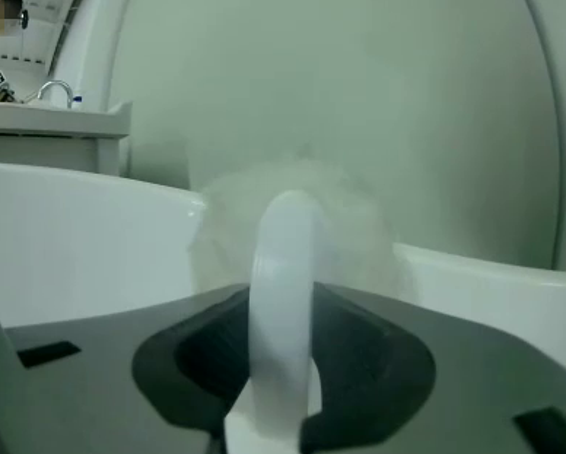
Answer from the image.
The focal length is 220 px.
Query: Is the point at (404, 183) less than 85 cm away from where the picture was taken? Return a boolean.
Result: true
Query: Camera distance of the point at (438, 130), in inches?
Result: around 11.9 in
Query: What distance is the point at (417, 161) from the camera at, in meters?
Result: around 0.333 m
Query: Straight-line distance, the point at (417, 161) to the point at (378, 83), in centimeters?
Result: around 16.1 cm
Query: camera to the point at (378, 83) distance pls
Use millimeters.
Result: around 324 mm
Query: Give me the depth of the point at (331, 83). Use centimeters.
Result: around 36.3 cm
